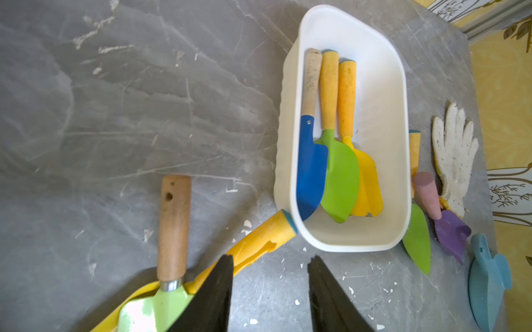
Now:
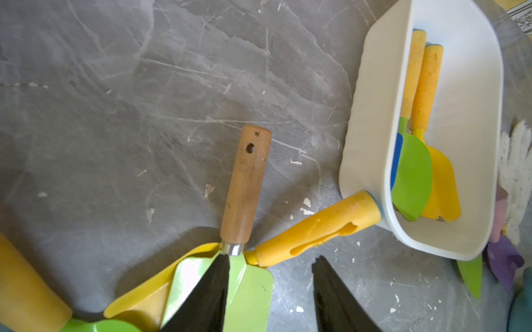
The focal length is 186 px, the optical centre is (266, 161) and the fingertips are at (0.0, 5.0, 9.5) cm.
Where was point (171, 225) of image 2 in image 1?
[114, 273]
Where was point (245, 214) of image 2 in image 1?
[174, 254]
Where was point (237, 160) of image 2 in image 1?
[161, 208]
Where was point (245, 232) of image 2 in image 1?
[178, 268]
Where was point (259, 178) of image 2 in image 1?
[182, 220]
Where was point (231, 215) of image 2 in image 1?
[161, 257]
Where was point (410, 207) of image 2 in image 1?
[340, 210]
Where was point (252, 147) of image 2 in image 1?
[171, 195]
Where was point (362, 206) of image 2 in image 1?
[278, 225]
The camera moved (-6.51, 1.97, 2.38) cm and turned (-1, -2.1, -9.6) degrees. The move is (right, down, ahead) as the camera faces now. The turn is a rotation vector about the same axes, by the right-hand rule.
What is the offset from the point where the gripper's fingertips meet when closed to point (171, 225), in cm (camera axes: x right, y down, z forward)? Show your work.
Match in image 1: (114, 273)
Lens distortion: small
Corrected for the turn = (114, 273) rotated by (1, 2.1, 9.6) degrees = (111, 240)
Parallax in x = 111 - 171 = -60 px
Pixels from centre = 111 - 266 = -155 px
Depth = (focal length * move right - pixels from centre * move ahead) / parallax = (186 * (-6.51) - (-155) * 2.38) / (-60) = (-1210.86 - (-368.9)) / (-60) = -841.96 / (-60) = 14.0 cm
Right of the camera ~ -7.2 cm
Down from the camera ~ 4.5 cm
From the fingertips = (right, down, depth) - fingertips = (-7.2, 4.5, 14.0) - (0.0, 5.0, 9.5) = (-7.2, -0.5, 4.5) cm
If I closed now, would that point be between the fingertips? no
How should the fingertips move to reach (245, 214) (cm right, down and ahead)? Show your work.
Match in image 1: (174, 254)
Lens distortion: small
Corrected for the turn = (174, 254) rotated by (1, 2.1, 9.6) degrees = (170, 233)
Parallax in x = 170 - 245 = -75 px
Pixels from centre = 170 - 266 = -96 px
Depth = (focal length * move right - pixels from centre * move ahead) / parallax = (186 * (-6.51) - (-96) * 2.38) / (-75) = (-1210.86 - (-228.48)) / (-75) = -982.38 / (-75) = 13.1 cm
Right of the camera = (x - centre x) * depth / focal length = (245 - 266) * 13.1 / 186 = -1.5 cm
Down from the camera = (y - centre y) * depth / focal length = (214 - 161) * 13.1 / 186 = 3.7 cm
From the fingertips = (right, down, depth) - fingertips = (-1.5, 3.7, 13.1) - (0.0, 5.0, 9.5) = (-1.5, -1.3, 3.6) cm
If I closed now, would that point be between the fingertips? no
